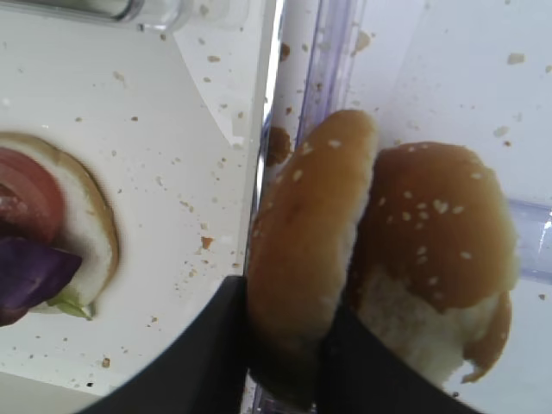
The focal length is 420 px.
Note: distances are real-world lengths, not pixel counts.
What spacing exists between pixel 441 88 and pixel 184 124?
0.109 metres

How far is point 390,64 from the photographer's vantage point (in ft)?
0.550

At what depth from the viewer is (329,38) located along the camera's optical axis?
16.8 centimetres

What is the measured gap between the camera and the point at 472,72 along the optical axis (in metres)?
0.164

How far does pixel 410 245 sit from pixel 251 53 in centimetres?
10.3

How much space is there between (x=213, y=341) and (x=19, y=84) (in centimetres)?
17.1

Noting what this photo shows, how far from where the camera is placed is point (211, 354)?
77mm

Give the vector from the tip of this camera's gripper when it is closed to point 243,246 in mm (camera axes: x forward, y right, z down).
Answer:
(86, -17, -7)

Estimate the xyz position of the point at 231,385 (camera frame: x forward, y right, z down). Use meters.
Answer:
(0.069, -0.008, 0.031)

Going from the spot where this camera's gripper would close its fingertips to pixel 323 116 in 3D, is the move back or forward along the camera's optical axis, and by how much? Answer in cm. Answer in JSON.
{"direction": "forward", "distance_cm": 6.0}

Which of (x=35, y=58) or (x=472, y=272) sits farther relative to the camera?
(x=35, y=58)

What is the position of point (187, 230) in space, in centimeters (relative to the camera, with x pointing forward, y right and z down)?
(20.7, -4.5, 1.8)

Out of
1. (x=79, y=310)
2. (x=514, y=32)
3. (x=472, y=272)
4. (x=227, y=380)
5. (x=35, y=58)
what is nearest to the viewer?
(x=227, y=380)

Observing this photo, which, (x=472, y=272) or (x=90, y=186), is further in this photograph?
(x=90, y=186)

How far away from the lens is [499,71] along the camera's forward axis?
162 millimetres

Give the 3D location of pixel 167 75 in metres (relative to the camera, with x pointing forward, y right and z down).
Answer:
(0.180, -0.047, -0.051)

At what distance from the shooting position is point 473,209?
109 mm

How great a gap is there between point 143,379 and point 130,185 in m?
0.146

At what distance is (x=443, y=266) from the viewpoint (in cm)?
11.0

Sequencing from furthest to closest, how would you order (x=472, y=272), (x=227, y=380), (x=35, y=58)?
(x=35, y=58) → (x=472, y=272) → (x=227, y=380)

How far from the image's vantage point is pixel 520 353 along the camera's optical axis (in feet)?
0.674

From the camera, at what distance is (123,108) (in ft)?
0.618

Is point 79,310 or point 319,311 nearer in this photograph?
point 319,311

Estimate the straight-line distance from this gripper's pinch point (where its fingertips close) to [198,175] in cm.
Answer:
9.4

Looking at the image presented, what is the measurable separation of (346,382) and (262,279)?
1.10 inches

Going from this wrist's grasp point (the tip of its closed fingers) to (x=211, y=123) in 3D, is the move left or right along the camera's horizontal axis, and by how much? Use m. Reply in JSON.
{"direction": "left", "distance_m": 0.029}

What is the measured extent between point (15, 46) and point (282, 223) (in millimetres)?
168
